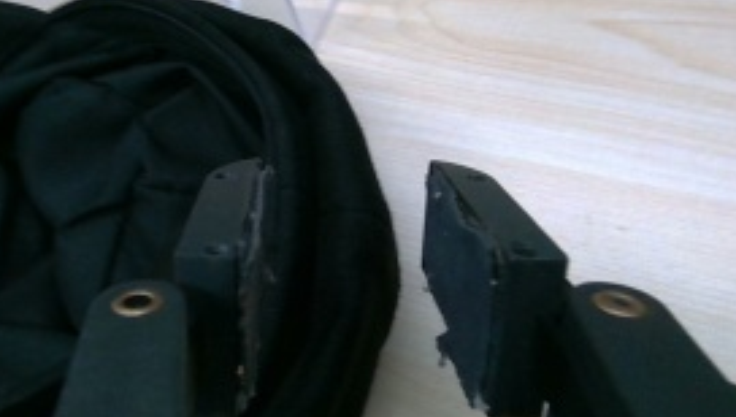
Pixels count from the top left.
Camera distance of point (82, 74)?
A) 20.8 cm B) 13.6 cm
A
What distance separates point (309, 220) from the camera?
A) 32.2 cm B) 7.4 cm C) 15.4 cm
C
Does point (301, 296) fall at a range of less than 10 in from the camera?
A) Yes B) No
A
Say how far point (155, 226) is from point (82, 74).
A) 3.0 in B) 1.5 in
A
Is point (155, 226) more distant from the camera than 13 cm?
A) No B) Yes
B
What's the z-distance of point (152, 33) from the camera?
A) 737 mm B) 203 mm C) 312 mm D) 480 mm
B
